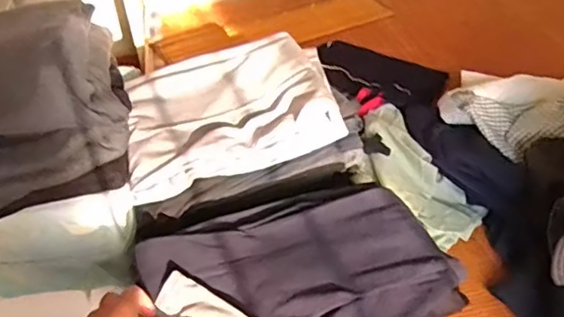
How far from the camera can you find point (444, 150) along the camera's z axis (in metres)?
0.966

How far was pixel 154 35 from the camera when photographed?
5.003ft

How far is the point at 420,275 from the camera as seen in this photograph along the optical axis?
2.313 ft

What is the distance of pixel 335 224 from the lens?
2.516 feet

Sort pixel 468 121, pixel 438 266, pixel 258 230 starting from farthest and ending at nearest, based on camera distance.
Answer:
pixel 468 121 → pixel 258 230 → pixel 438 266

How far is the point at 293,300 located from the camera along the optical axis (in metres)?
0.689

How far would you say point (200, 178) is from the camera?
2.821ft

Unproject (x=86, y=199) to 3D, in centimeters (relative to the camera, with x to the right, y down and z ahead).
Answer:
(-28.7, 6.0, 82.6)

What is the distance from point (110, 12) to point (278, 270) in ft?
4.419

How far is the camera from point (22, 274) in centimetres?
85.9

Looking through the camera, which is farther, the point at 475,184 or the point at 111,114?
the point at 475,184

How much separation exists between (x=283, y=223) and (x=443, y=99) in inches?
16.30

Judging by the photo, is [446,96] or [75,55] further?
[446,96]

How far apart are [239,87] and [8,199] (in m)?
0.406

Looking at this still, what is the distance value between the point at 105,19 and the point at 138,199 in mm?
1141

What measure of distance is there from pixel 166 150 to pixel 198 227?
0.464 feet

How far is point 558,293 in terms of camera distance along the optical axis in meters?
0.715

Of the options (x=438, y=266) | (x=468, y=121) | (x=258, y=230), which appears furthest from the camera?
(x=468, y=121)

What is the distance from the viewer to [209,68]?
1.016 metres

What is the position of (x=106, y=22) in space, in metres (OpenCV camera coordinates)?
(-0.556, -0.429, 1.798)

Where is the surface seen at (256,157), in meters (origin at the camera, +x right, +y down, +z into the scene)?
(-0.039, -0.001, 0.877)

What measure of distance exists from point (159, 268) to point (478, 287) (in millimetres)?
437
